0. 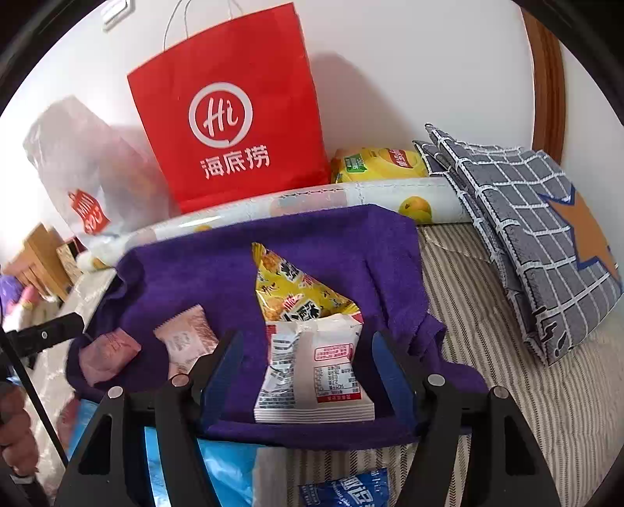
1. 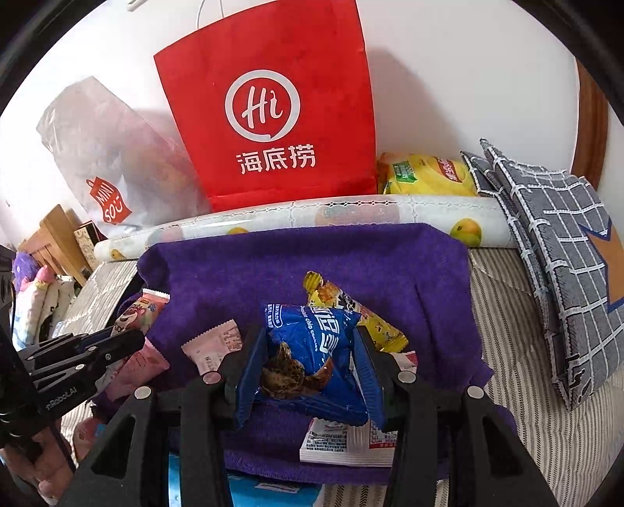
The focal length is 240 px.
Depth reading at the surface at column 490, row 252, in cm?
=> 22.0 cm
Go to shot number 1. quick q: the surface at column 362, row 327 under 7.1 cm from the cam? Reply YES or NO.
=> NO
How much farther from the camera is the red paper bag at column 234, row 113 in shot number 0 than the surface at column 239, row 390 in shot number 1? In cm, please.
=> 14.9 cm
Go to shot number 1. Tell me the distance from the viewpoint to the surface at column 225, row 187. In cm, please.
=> 28.8 cm
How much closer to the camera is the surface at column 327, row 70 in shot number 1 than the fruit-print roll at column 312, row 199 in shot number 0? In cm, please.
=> 8.7 cm
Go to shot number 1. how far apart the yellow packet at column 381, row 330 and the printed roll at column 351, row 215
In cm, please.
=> 11.9 cm
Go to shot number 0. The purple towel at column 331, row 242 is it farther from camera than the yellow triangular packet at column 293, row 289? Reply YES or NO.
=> YES
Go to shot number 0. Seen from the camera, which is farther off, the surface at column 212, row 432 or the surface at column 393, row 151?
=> the surface at column 393, row 151
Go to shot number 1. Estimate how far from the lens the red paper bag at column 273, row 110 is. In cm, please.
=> 20.4 cm
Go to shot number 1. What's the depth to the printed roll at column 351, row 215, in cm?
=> 22.7 cm
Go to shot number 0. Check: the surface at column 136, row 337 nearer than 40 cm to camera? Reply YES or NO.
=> YES
